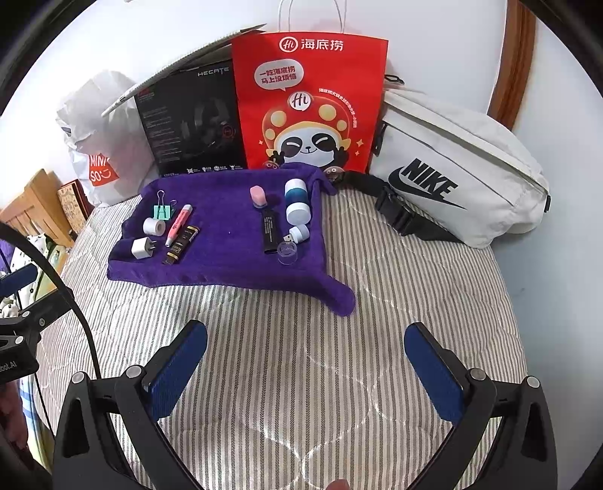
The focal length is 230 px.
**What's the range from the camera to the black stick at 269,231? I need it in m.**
roughly 0.328 metres

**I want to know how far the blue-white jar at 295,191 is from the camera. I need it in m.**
roughly 0.344 metres

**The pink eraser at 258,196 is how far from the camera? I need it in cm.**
roughly 34.3 centimetres

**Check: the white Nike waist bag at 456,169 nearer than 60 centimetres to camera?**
yes

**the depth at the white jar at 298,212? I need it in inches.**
roughly 12.8 inches

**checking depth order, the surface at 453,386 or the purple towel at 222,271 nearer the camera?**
the surface at 453,386

